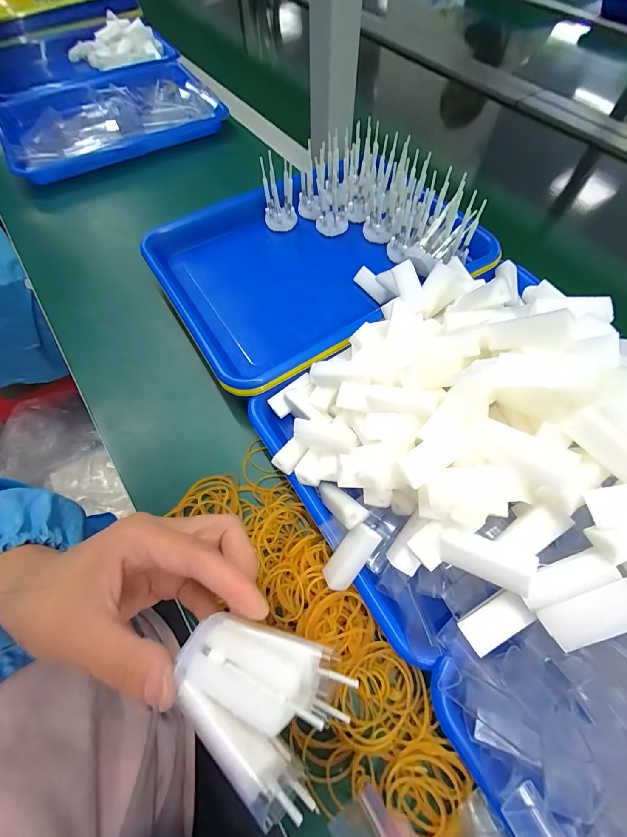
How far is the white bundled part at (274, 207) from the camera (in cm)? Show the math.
Endpoints: (270, 150), (277, 232)
Real size ≈ 9.5 cm
Size in pixels = √((277 - 270)² + (232 - 150)²) = 82 px
Focal length ≈ 340 px
Depth = focal length · real size / size in pixels = 340 · 9.5 / 82 = 39.4 cm
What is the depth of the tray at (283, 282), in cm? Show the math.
Endpoints: (201, 354), (386, 246)
Real size ≈ 23.9 cm
Size in pixels = √((386 - 201)² + (354 - 246)²) = 214 px
Depth = focal length · real size / size in pixels = 340 · 23.9 / 214 = 38.0 cm
